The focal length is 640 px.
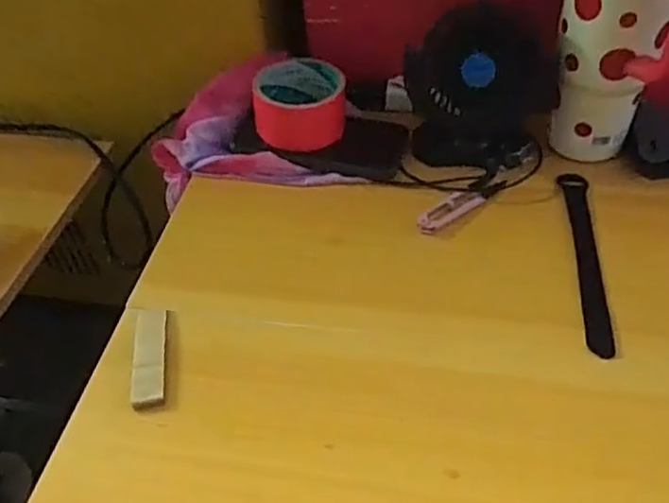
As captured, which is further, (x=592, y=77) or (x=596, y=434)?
(x=592, y=77)

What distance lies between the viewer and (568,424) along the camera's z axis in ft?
1.470

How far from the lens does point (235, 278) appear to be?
0.528 m

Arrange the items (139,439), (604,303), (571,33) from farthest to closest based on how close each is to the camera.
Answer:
(571,33) → (604,303) → (139,439)

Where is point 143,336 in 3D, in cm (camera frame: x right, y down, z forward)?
(-14.3, 6.3, 48.3)

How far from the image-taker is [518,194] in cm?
57.2

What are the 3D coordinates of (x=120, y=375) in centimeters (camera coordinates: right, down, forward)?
(-15.3, 8.9, 46.0)

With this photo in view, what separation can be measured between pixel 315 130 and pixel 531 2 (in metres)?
0.223

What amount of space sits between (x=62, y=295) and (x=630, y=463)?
0.968 metres

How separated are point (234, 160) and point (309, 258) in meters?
0.132

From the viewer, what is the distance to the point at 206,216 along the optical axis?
1.856 feet

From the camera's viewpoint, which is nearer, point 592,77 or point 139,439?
point 139,439

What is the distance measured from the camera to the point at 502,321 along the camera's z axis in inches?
19.54

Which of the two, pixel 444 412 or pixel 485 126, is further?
pixel 485 126

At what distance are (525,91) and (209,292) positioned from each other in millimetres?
338

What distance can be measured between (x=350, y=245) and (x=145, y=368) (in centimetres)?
19.9

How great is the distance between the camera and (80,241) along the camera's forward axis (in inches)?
44.20

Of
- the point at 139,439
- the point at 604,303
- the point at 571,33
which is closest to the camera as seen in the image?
the point at 139,439

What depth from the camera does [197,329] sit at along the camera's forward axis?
0.490 m

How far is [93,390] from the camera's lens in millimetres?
457

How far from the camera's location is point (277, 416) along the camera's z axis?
46.1 cm

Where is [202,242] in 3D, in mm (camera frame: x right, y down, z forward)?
(-112, -8, 546)

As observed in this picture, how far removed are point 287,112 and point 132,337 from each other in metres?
0.255
